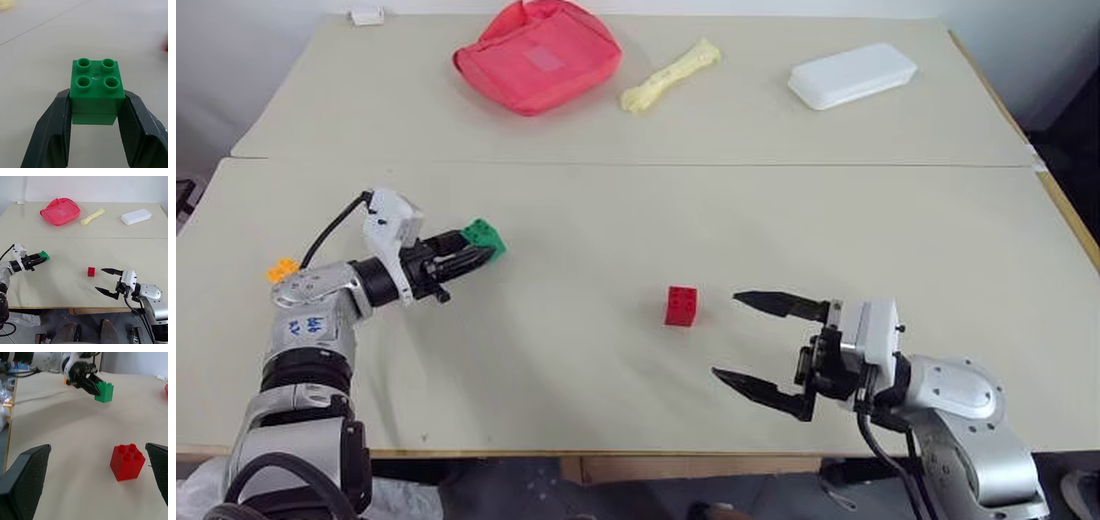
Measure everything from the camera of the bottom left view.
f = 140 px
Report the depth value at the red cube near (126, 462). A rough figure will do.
7 in

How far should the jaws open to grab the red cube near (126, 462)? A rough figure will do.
2 in

